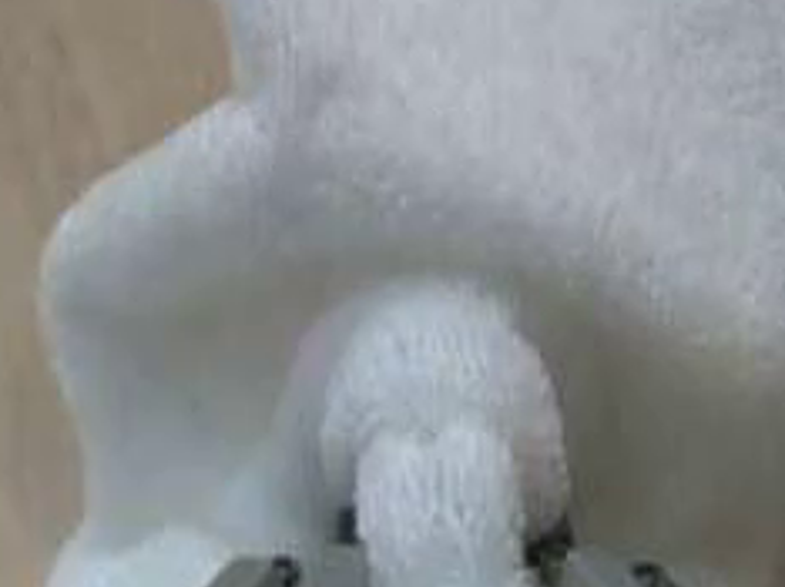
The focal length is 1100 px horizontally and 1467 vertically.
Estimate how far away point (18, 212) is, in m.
0.279
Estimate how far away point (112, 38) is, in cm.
31.7
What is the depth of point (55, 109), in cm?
29.6
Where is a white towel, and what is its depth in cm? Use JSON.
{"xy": [538, 172], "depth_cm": 19.3}
